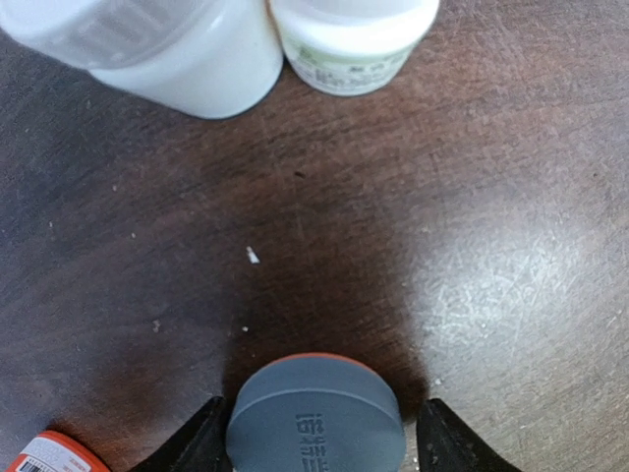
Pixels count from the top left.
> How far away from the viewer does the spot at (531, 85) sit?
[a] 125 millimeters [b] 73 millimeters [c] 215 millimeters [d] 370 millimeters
[b] 73 millimeters
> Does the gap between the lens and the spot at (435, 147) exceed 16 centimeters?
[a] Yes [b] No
[b] No
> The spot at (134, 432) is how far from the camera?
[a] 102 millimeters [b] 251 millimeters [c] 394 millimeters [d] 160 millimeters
[a] 102 millimeters
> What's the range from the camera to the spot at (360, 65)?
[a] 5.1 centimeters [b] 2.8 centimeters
[a] 5.1 centimeters
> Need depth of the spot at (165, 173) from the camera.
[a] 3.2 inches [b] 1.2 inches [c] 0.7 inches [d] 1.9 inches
[a] 3.2 inches
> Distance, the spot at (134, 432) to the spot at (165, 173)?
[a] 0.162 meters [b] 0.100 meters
[b] 0.100 meters
